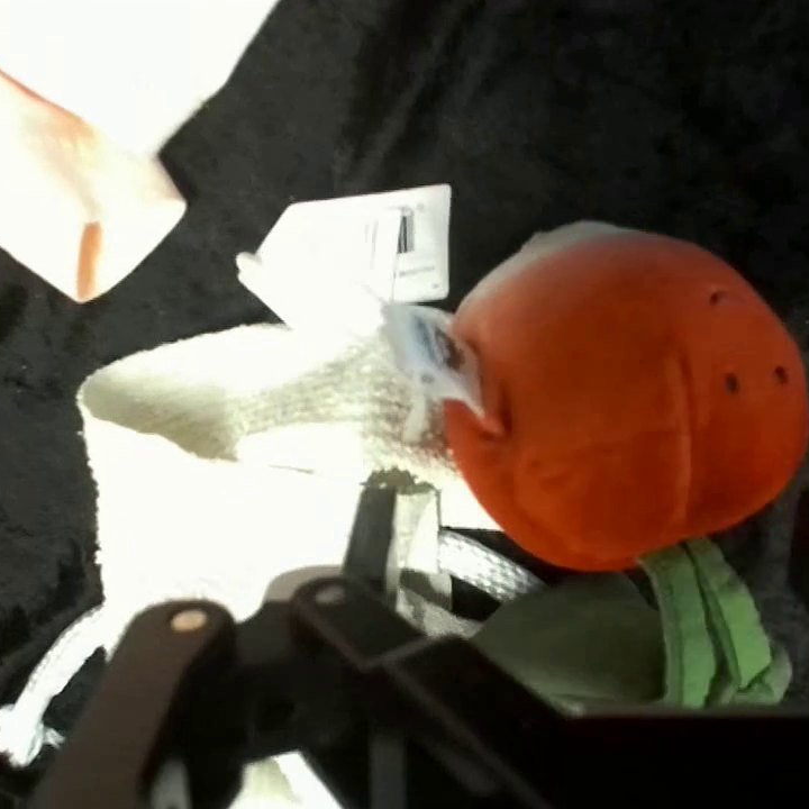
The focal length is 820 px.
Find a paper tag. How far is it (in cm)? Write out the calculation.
Location: (354, 239)
Opposite edges: (263, 243), (447, 243)
Size in pixels = 447 - 263 = 184 px
Actual size ≈ 4.9 cm
Distance from the camera = focal length · actual size / size in pixels = 820 · 4.9 / 184 = 21.8 cm
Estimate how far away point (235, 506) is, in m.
0.235
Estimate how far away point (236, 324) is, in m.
0.236
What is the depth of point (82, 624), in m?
0.318
